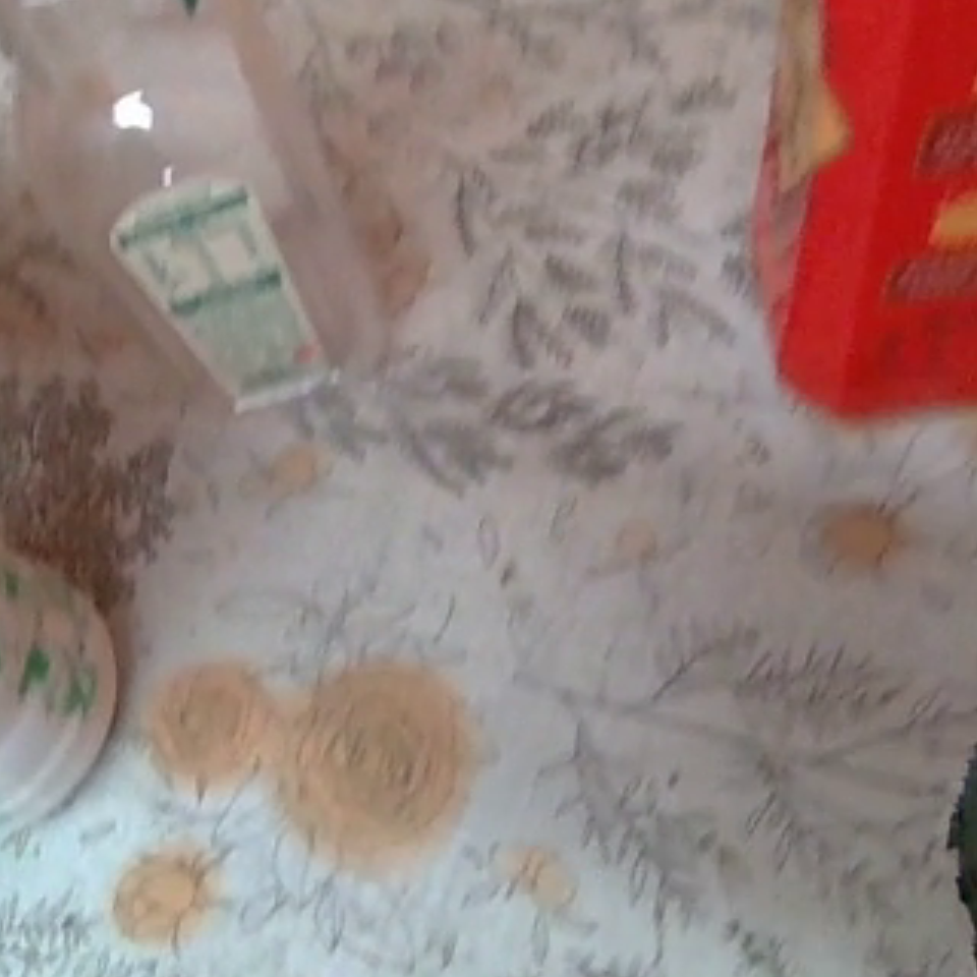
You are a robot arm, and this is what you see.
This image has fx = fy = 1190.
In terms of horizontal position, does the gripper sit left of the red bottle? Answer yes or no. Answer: Yes
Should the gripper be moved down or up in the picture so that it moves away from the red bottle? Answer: Down
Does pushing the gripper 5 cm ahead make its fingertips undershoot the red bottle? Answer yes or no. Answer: Yes
